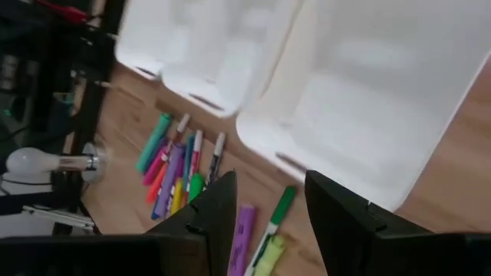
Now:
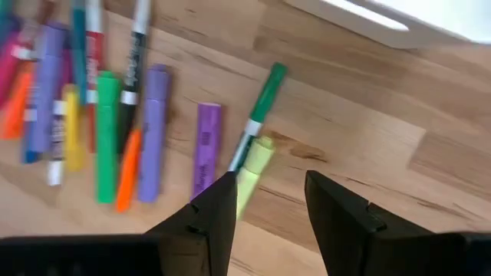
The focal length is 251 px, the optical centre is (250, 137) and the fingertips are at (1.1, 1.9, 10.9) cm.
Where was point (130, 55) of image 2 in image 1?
[210, 167]
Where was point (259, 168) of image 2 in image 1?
[272, 260]
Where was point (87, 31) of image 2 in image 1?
[193, 150]
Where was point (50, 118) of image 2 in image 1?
[168, 195]
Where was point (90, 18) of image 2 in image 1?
[195, 142]
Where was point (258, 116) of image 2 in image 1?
[274, 220]
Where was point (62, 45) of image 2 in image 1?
[180, 156]
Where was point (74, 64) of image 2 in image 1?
[184, 167]
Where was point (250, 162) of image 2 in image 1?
[265, 254]
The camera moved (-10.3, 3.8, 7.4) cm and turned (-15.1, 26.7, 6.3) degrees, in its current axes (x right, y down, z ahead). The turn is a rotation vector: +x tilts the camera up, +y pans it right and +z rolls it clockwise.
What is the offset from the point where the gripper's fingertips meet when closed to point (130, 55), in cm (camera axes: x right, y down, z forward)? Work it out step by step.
Match in image 1: (210, 167)
Lens distortion: small
Without the rotation = (210, 167) rotated by (15.1, -26.7, -6.3) degrees = (69, 111)
Disparity in x = 69 - 130 = -61 px
Pixels from centre = 69 - 250 = -181 px
Depth = (focal length · move right - pixels from centre · move ahead) / disparity = (251 · (-10.3) - (-181) · 7.4) / (-61) = (-2585.3 - (-1339.4)) / (-61) = -1245.9 / (-61) = 20.4 cm
Right of the camera = (x - centre x) · depth / focal length = (130 - 250) · 20.4 / 251 = -9.8 cm
Down from the camera = (y - centre y) · depth / focal length = (55 - 137) · 20.4 / 251 = -6.7 cm
Offset = (right, down, depth) - fingertips = (-9.8, -6.7, 20.4) - (1.1, 1.9, 10.9) = (-10.9, -8.6, 9.5) cm
Would the fingertips close on that exact spot? no
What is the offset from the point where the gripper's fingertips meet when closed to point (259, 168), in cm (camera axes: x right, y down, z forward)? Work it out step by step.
Match in image 1: (272, 260)
Lens distortion: small
Without the rotation = (272, 260) rotated by (15.1, -26.7, -6.3) degrees = (163, 193)
Disparity in x = 163 - 259 = -96 px
Pixels from centre = 163 - 250 = -87 px
Depth = (focal length · move right - pixels from centre · move ahead) / disparity = (251 · (-10.3) - (-87) · 7.4) / (-96) = (-2585.3 - (-643.8)) / (-96) = -1941.5 / (-96) = 20.2 cm
Right of the camera = (x - centre x) · depth / focal length = (259 - 250) · 20.2 / 251 = 0.7 cm
Down from the camera = (y - centre y) · depth / focal length = (168 - 137) · 20.2 / 251 = 2.5 cm
Offset = (right, down, depth) - fingertips = (0.7, 2.5, 20.2) - (1.1, 1.9, 10.9) = (-0.4, 0.6, 9.3) cm
Would the fingertips close on that exact spot? no
